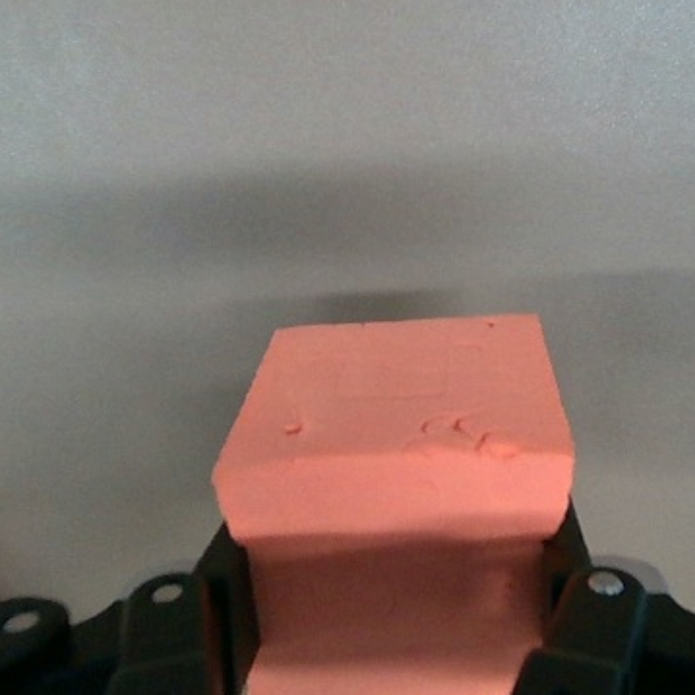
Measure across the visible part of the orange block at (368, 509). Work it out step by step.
Real size: about 5.8 cm
Edge pixels: (223, 509), (566, 509)
Size in the image = 566 - 223 = 343 px
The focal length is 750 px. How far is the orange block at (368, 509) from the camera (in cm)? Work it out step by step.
Depth = focal length * real size / size in the image = 750 * 5.8 / 343 = 12.7 cm
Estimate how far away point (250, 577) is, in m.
0.131
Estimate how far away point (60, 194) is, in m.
0.262
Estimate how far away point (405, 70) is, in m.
0.249
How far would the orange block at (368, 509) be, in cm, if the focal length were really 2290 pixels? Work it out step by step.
Depth = focal length * real size / size in the image = 2290 * 5.8 / 343 = 38.7 cm
